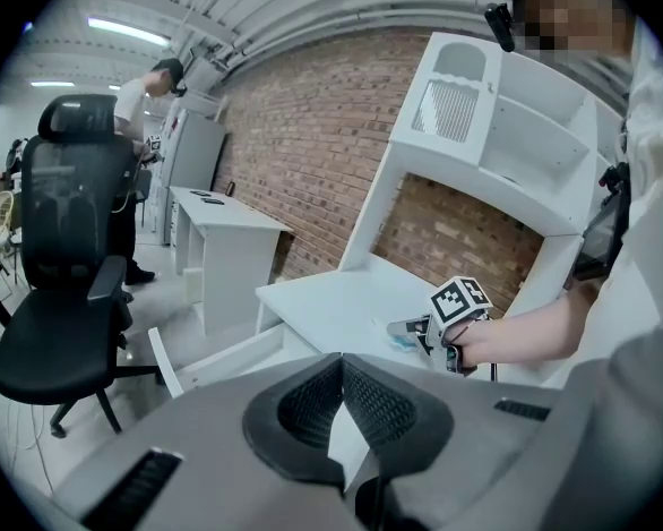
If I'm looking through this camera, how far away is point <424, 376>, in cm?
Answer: 6.6 cm
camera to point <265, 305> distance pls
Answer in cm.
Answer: 39.7 cm
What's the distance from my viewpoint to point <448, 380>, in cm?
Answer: 5.8 cm
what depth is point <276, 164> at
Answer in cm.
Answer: 122.3 cm
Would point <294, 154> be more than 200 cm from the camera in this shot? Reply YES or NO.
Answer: NO
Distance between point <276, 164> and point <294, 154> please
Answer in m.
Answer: 0.196 m
